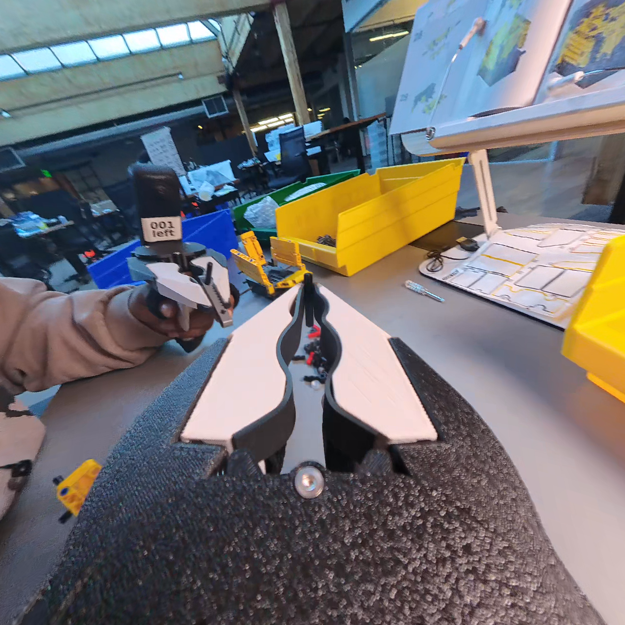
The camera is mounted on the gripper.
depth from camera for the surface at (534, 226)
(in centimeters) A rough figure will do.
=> 34 cm.
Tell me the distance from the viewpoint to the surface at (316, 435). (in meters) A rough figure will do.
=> 0.21 m.
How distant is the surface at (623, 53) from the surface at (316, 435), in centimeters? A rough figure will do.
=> 33 cm.
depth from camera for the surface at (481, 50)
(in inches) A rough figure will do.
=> 10 in.
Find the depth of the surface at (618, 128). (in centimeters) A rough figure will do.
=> 18 cm.
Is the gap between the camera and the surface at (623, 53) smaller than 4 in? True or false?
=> False.
